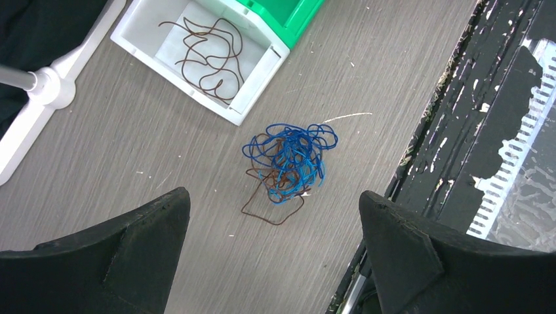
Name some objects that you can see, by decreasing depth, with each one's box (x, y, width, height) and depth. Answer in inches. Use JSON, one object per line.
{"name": "brown string", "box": [158, 17, 87, 88], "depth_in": 15.9}
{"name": "white metal stand", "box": [0, 0, 126, 186], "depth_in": 15.8}
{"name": "black cloth", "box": [0, 0, 107, 139], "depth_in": 14.7}
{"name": "blue string", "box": [242, 124, 96, 80], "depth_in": 14.1}
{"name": "white plastic box", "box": [111, 0, 179, 126], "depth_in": 14.0}
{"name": "brown string", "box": [241, 133, 70, 93], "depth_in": 13.6}

